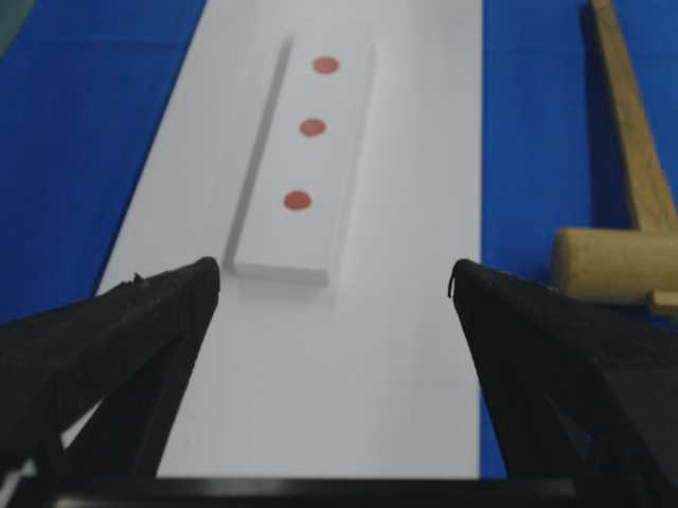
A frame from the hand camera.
### Point (405, 85) is how far from the camera?
A. 5.8 inches
B. 18.8 inches
C. 10.5 inches
D. 3.3 inches
B. 18.8 inches

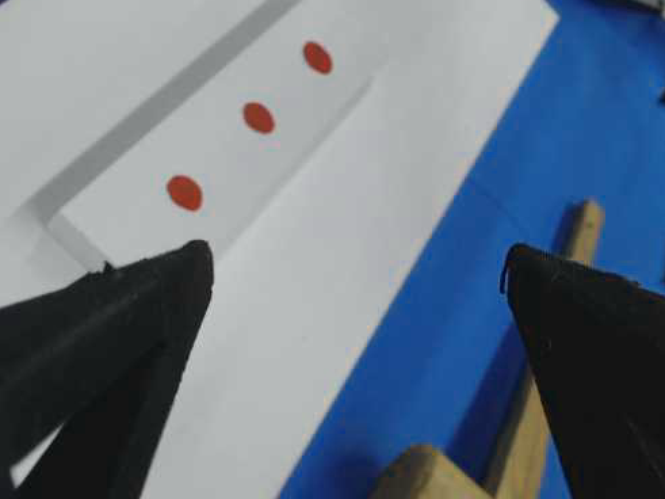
### Point (351, 395) is how far from the camera?
A. 31.8 inches
B. 64.1 inches
C. 15.8 inches
C. 15.8 inches

